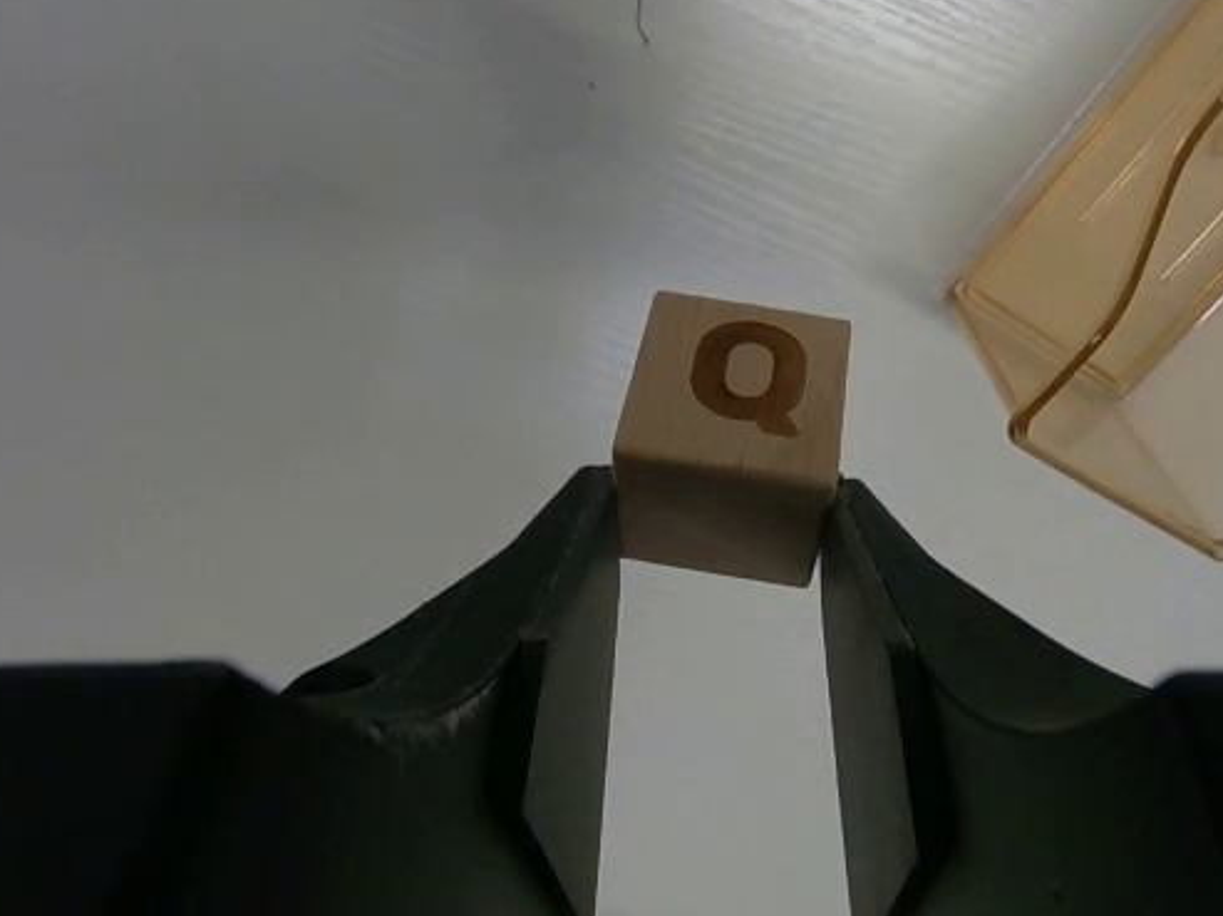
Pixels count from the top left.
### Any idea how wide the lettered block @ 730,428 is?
roughly 30 mm

